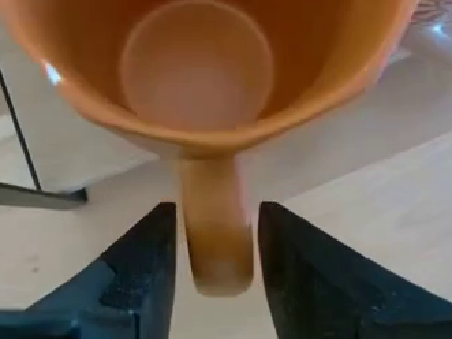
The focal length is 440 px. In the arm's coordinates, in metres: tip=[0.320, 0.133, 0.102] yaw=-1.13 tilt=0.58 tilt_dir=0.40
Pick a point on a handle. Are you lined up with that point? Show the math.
Handle: at (215, 213)
Going straight down, the gripper lands at: (215, 218)
Error right in the picture ≈ -0.001 m
Error up in the picture ≈ 0.000 m
Picture right, in the arm's axes = (cos(yaw), sin(yaw)) = (cos(-1.13), sin(-1.13)) = (0.427, -0.904)
Picture up, in the arm's axes = (-sin(yaw), cos(yaw)) = (0.904, 0.427)
Move = error right · picture right + error up · picture up = -0.001 · (0.427, -0.904) + 0.000 · (0.904, 0.427) = (0.000, 0.001) m
New position = tip + move = (0.320, 0.133) + (0.000, 0.001) = (0.320, 0.134) m
Length of the move = √(0.000² + 0.001²) = 0.001 m
Lined up (within 0.02 m)? 0.001 < 0.02, so yes
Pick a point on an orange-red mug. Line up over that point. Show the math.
Orange-red mug: at (205, 7)
Going straight down, the gripper lands at: (215, 218)
Error right in the picture ≈ -0.001 m
Error up in the picture ≈ 0.058 m
Picture right, in the arm's axes = (cos(yaw), sin(yaw)) = (cos(-1.13), sin(-1.13)) = (0.427, -0.904)
Picture up, in the arm's axes = (-sin(yaw), cos(yaw)) = (0.904, 0.427)
Move = error right · picture right + error up · picture up = -0.001 · (0.427, -0.904) + 0.058 · (0.904, 0.427) = (0.052, 0.026) m
New position = tip + move = (0.320, 0.133) + (0.052, 0.026) = (0.372, 0.159) m
Length of the move = √(0.052² + 0.026²) = 0.058 m
Lined up to begin with (within 0.02 m)? 0.058 ≥ 0.02, so no
